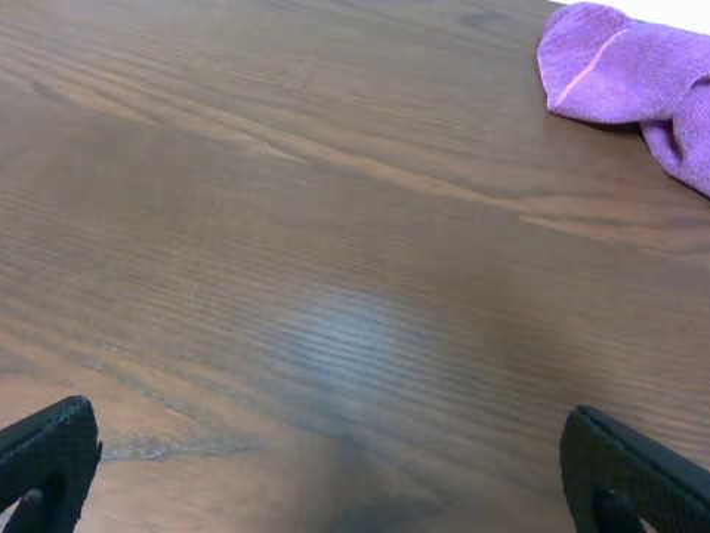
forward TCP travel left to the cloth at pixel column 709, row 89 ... 26.2 cm
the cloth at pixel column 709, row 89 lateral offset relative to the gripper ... right 25.0 cm
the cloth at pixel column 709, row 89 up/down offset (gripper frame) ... up 4.6 cm
